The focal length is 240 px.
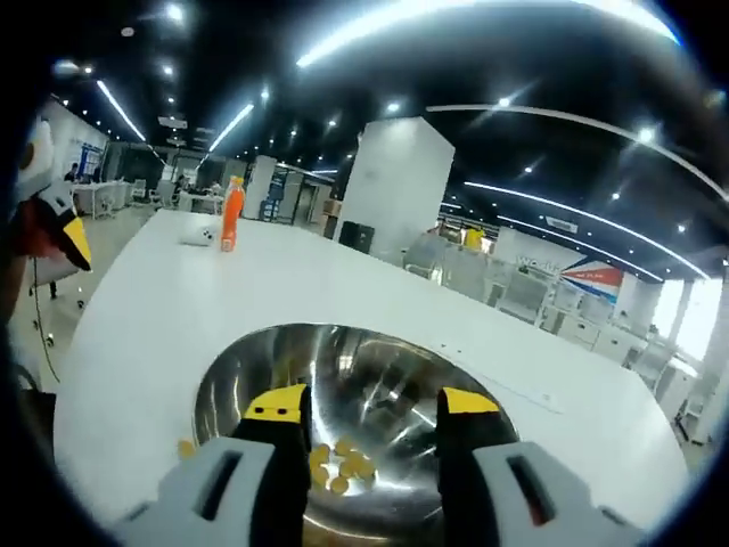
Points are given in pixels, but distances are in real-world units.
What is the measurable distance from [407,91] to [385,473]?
11.154 feet

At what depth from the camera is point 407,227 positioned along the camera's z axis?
3.193m

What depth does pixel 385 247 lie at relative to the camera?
9.879 ft

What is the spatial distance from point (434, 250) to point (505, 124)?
209.8 cm

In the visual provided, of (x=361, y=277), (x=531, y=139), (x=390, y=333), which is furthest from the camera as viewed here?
(x=531, y=139)

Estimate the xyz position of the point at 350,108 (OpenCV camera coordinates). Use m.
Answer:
(-0.413, -2.622, 3.117)

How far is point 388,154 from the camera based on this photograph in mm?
3001

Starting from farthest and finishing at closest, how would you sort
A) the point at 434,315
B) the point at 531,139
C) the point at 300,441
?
the point at 531,139 > the point at 434,315 > the point at 300,441

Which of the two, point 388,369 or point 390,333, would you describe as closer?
point 388,369

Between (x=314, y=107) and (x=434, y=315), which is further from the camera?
(x=314, y=107)

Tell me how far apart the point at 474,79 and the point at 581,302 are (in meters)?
2.505

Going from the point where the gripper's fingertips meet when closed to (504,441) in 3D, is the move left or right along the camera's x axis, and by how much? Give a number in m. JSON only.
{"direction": "right", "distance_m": 0.029}

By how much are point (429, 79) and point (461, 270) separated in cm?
223.4

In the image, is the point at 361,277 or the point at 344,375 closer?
the point at 344,375

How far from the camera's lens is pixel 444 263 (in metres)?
2.335

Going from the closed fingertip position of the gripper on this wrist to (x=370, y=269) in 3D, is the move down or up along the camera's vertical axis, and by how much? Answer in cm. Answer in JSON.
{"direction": "up", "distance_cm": 7.8}

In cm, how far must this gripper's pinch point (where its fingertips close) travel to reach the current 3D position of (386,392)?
6.3

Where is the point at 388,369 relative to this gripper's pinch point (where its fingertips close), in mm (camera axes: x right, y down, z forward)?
(-1, 25, 64)

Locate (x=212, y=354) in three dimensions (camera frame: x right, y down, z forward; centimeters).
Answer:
(-19.4, 9.5, 22.5)

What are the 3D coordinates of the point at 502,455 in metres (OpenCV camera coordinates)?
(0.036, 0.051, 0.047)

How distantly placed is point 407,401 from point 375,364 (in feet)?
0.143

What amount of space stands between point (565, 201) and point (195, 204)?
8109 millimetres

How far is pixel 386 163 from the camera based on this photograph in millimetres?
3026

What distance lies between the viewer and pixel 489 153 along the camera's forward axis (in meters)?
3.368

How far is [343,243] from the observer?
304.3 centimetres

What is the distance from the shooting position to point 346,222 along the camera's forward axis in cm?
304.0

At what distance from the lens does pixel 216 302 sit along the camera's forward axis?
1.126ft
